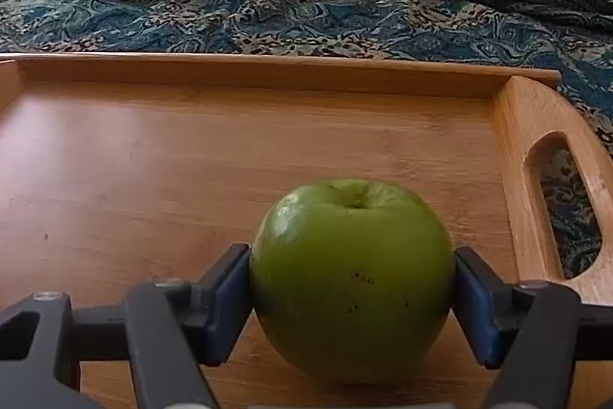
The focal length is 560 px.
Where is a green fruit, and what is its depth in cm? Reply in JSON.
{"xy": [353, 268], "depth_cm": 11.3}
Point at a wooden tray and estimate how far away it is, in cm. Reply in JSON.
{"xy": [89, 173], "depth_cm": 24.8}
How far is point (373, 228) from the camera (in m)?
0.12
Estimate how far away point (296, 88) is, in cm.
32.1
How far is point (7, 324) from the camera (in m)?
0.07
